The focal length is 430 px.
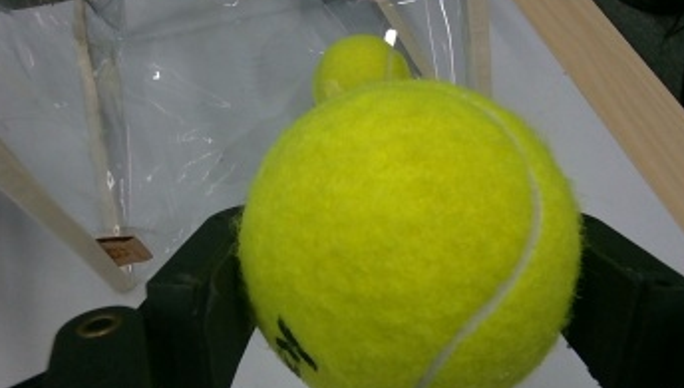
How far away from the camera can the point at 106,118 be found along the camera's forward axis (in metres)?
0.317

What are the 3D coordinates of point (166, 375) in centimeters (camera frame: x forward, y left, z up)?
(7.1, 2.9, -3.0)

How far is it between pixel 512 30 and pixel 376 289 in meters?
0.365

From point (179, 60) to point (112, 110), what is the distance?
6.3cm

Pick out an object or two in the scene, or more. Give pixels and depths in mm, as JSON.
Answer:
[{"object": "bagged ball", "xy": [360, 62], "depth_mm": 264}]

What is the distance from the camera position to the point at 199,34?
354 millimetres

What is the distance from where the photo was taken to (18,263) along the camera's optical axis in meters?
0.271

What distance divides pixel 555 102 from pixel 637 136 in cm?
7.6

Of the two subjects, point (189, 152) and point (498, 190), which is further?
point (189, 152)

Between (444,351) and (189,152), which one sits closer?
(444,351)

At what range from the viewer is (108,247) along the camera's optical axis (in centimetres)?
22.2

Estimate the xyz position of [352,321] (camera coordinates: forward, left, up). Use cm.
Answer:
(6.4, -0.2, -1.9)

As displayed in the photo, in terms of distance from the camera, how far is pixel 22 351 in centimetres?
24.8

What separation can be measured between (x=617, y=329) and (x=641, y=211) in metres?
0.273

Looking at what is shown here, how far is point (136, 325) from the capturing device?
6.5cm

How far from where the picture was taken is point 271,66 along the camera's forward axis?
34.1 centimetres

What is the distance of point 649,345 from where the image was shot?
0.218 feet

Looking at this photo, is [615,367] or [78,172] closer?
[615,367]
